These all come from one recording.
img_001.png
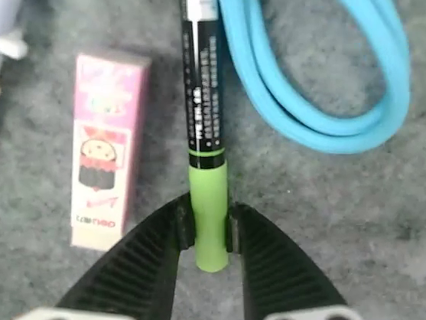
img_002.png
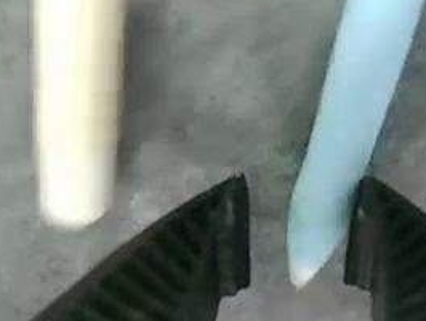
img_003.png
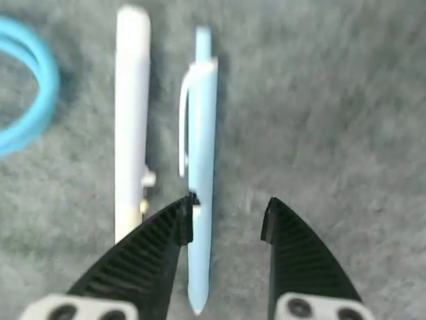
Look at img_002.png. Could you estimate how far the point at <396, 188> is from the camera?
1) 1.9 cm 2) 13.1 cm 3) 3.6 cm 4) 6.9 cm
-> 2) 13.1 cm
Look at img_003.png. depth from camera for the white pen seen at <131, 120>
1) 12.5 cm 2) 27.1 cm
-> 1) 12.5 cm
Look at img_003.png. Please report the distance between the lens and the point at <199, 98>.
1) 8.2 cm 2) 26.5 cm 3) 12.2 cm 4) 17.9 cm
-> 3) 12.2 cm
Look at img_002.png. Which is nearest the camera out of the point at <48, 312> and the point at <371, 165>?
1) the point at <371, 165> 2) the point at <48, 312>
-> 2) the point at <48, 312>
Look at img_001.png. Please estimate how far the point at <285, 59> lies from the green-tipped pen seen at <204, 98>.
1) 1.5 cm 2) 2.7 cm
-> 2) 2.7 cm
